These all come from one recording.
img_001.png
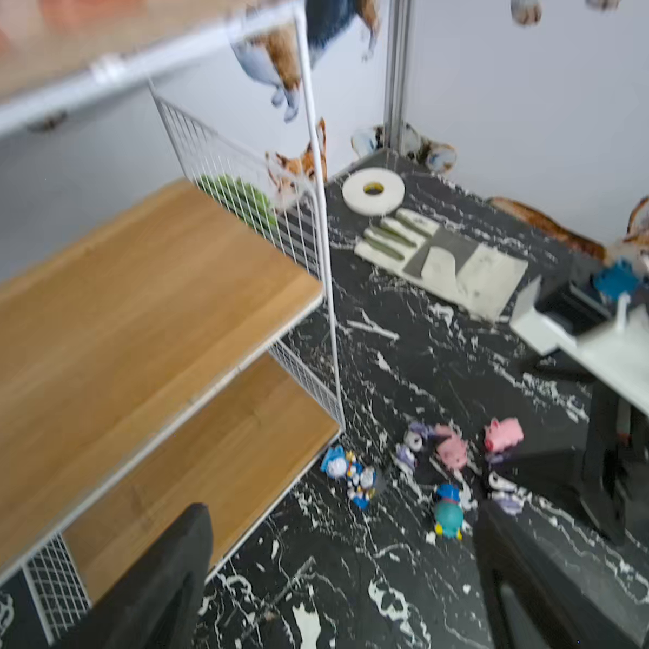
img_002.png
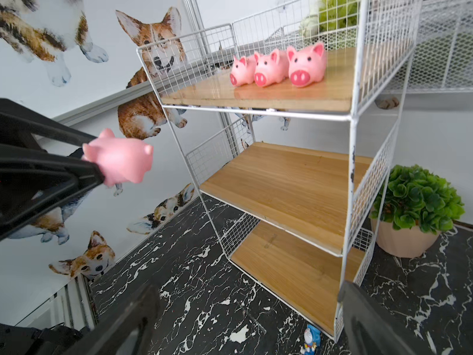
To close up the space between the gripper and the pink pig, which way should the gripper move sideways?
right
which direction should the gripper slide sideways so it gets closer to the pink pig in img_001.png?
right
